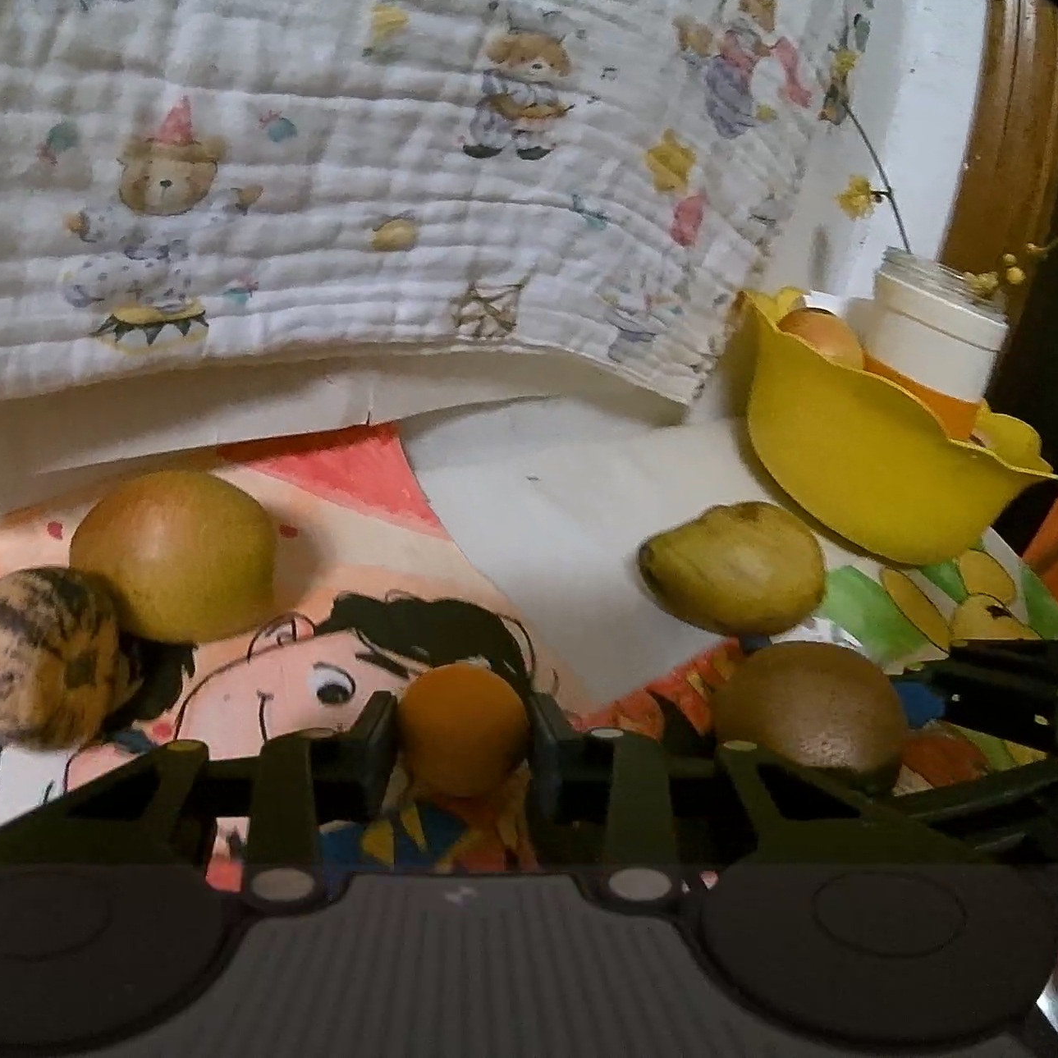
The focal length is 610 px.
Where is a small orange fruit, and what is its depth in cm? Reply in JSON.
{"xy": [462, 722], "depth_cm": 13.8}
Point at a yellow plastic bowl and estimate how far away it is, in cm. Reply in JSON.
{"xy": [854, 448], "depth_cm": 24.7}
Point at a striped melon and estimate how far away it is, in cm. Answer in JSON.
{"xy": [38, 637], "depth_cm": 12.2}
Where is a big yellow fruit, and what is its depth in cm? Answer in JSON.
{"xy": [184, 548], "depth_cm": 16.0}
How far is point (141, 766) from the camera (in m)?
0.085
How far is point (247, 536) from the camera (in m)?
0.171
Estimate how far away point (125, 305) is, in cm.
14.3
